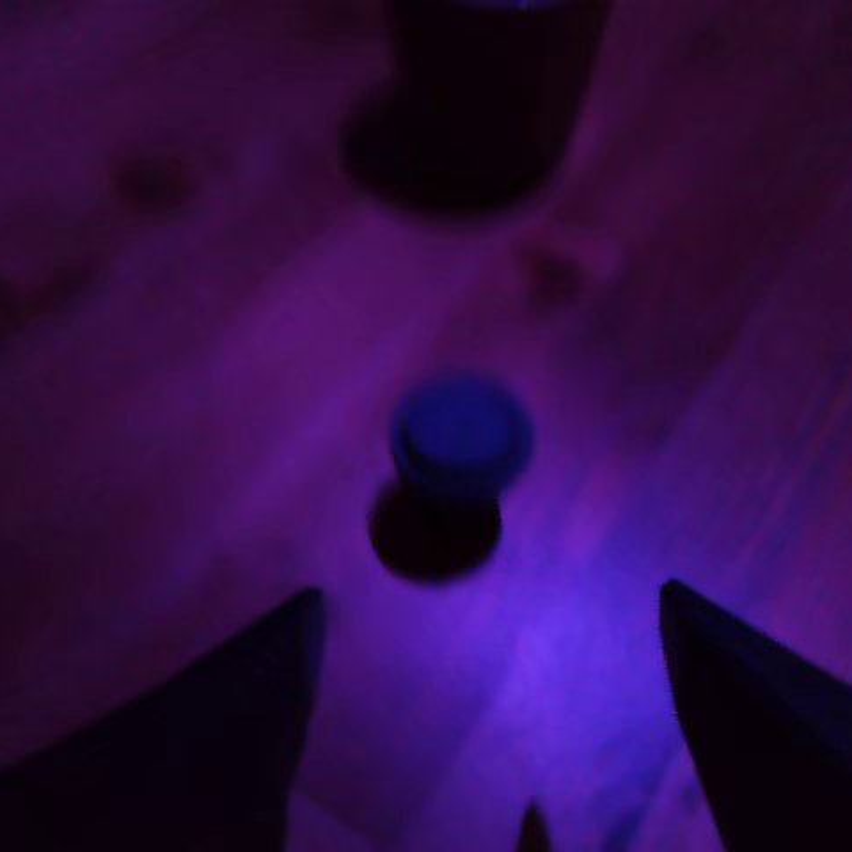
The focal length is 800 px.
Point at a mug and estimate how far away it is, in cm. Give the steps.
Position in the image: (476, 89)
Opposite edges: (400, 92), (583, 92)
Size in the image = 583 − 400 = 183 px
Real size ≈ 6.5 cm
Distance from the camera = focal length × real size ÷ size in the image = 800 × 6.5 ÷ 183 = 28.4 cm
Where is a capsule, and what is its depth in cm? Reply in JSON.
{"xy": [458, 435], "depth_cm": 19.9}
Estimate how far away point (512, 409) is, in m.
0.205
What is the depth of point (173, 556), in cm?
22.6
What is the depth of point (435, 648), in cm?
21.4
